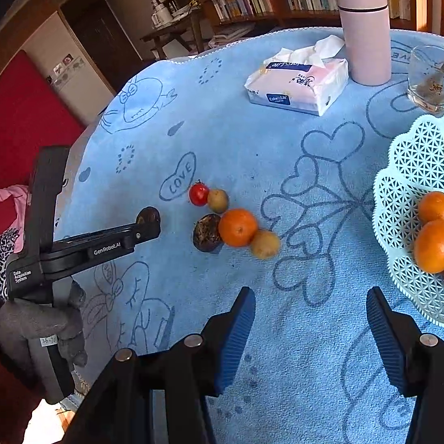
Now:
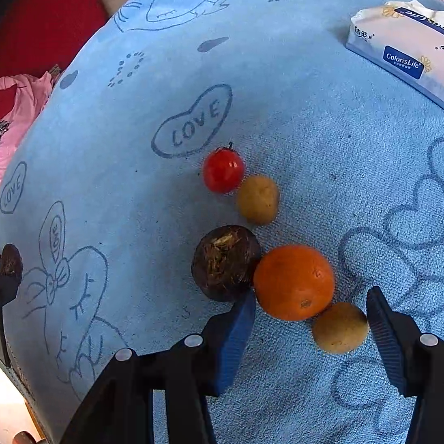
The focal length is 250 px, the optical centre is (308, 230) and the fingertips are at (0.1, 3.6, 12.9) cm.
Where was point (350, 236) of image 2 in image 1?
[265, 201]
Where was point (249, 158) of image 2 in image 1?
[211, 184]
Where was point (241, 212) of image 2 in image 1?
[211, 208]
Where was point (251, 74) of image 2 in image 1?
[201, 140]
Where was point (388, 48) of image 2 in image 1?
[268, 95]
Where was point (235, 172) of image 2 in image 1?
[205, 192]
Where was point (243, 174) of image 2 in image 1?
[209, 192]
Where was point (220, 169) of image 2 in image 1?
[197, 194]
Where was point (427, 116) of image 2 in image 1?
[299, 123]
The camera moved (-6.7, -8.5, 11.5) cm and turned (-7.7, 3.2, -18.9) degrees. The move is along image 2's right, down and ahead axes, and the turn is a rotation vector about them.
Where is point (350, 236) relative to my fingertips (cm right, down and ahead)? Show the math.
In image 1: (265, 201)
Lens distortion: small
Corrected for the turn = (265, 201) rotated by (7.7, -3.2, 18.9) degrees = (267, 151)
Parallax in y = 151 − 236 = -85 px
Pixels from centre = 151 − 230 = -79 px
Depth = (focal length × move down − pixels from centre × move ahead) ÷ parallax = (250 × (-8.5) − (-79) × 11.5) ÷ (-85) = (-2125 − (-908.5)) ÷ (-85) = -1216.5 ÷ (-85) = 14.3 cm
Right of the camera = (x − centre x) × depth ÷ focal length = (350 − 308) × 14.3 ÷ 250 = 2.4 cm
Down from the camera = (y − centre y) × depth ÷ focal length = (236 − 230) × 14.3 ÷ 250 = 0.3 cm
Offset = (right, down, depth) − fingertips = (2.4, 0.3, 14.3) − (0.1, 3.6, 12.9) = (2.3, -3.3, 1.4) cm
Between the fingers? no
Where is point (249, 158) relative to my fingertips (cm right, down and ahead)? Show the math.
In image 1: (211, 184)
Lens distortion: too large to triangulate
Depth by eye ≈ 15.8 cm
Right of the camera ≈ -3.9 cm
Down from the camera ≈ -4.8 cm
Offset = (right, down, depth) − fingertips = (-3.9, -4.8, 15.8) − (0.1, 3.6, 12.9) = (-4.0, -8.4, 2.9) cm
Between the fingers? no
